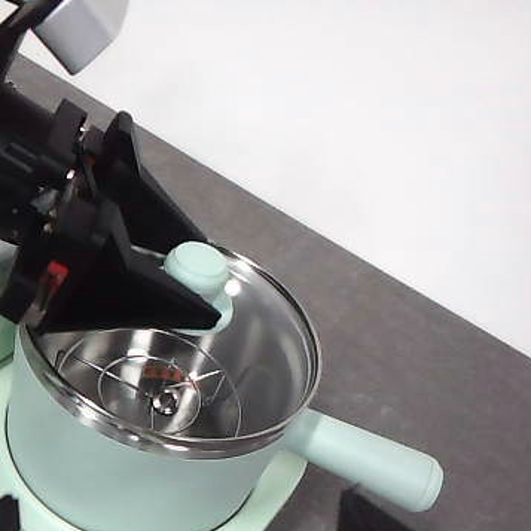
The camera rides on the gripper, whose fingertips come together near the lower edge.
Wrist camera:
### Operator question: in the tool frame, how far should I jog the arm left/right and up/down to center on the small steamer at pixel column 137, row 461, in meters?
left: 0.019 and down: 0.081

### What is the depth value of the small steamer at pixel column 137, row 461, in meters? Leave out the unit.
0.300

